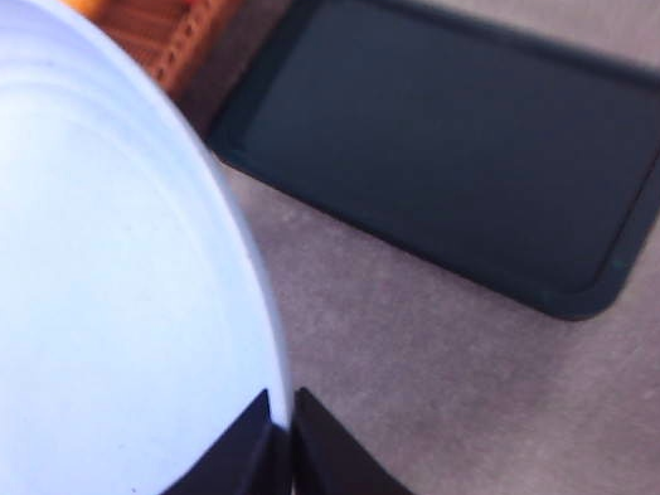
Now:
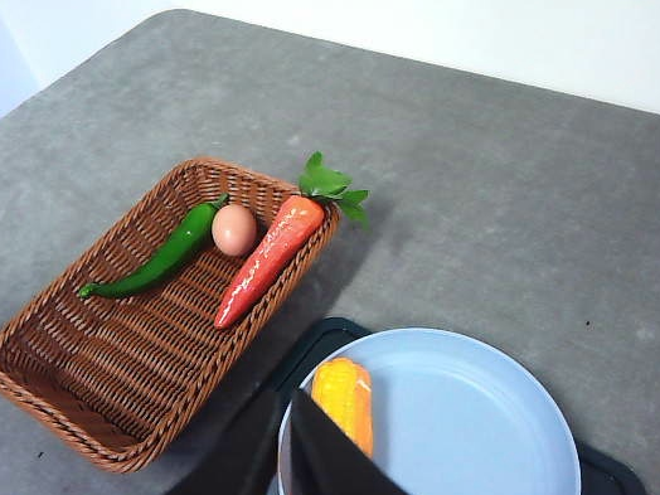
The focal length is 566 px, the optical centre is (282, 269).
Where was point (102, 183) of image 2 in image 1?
out of view
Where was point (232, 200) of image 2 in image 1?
out of view
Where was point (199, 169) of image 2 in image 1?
out of view
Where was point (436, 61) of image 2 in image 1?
out of view
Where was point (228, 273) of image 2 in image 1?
out of view
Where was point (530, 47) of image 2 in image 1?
out of view
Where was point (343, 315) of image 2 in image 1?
out of view
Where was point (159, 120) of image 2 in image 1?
out of view
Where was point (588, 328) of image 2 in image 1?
out of view
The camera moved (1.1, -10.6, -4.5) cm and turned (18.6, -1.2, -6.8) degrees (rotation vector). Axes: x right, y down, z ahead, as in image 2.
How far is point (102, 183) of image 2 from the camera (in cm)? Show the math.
In image 1: out of view, so can't triangulate
Estimated depth ~ 68.4 cm
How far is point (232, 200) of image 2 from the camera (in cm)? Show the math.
In image 1: out of view, so can't triangulate
Estimated depth ~ 57.4 cm
